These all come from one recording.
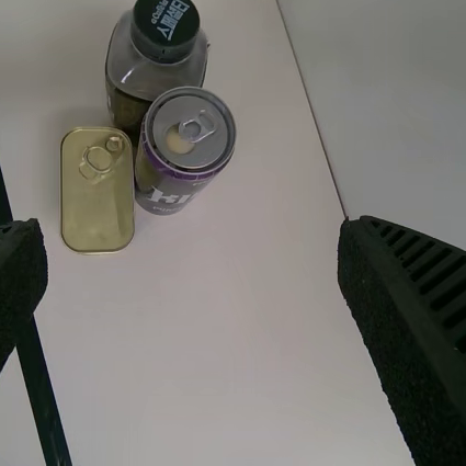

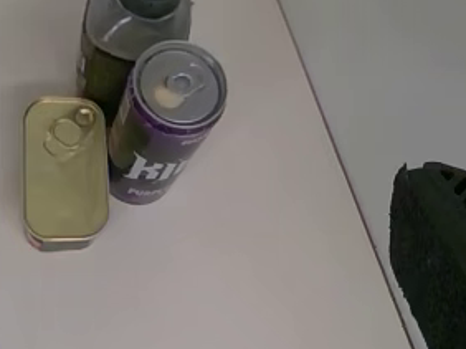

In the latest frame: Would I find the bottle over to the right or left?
left

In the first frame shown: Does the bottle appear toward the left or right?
left

